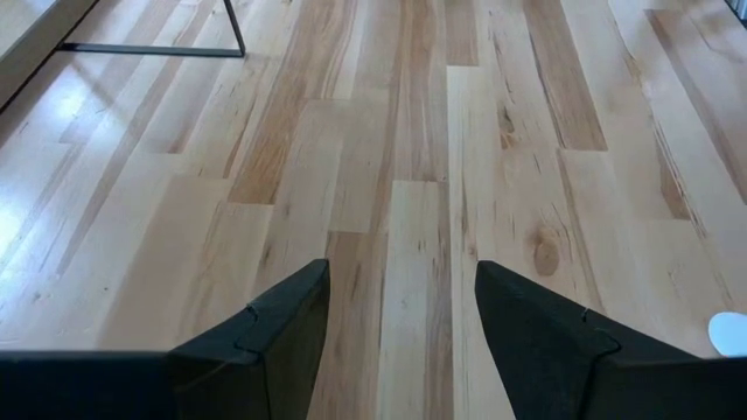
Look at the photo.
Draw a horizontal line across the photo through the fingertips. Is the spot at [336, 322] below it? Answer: yes
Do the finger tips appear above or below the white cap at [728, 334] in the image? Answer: above
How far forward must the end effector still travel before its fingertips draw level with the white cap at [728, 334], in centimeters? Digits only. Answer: 9.4
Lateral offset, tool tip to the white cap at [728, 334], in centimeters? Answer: right 20.5
